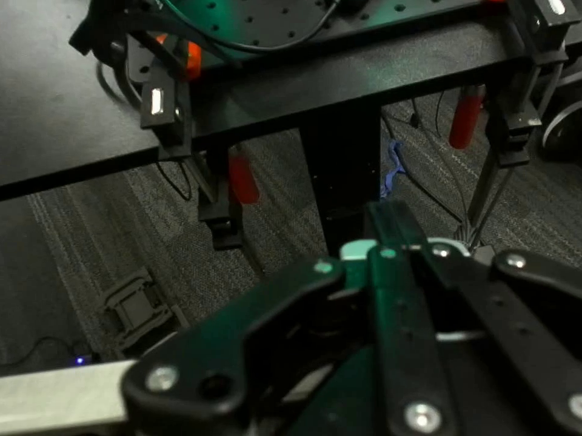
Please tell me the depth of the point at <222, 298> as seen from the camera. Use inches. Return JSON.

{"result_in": 51.8}

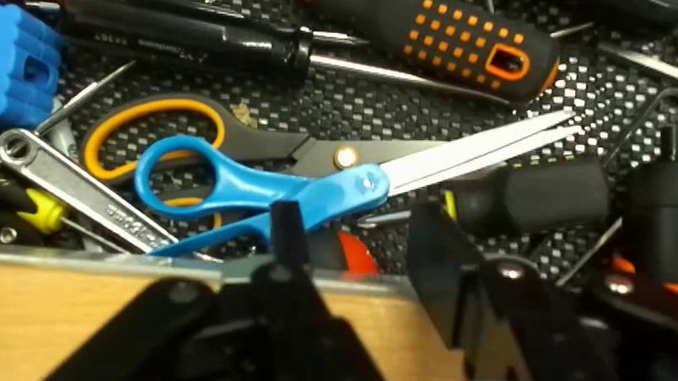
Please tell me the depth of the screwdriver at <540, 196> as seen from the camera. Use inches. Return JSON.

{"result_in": 9.8}

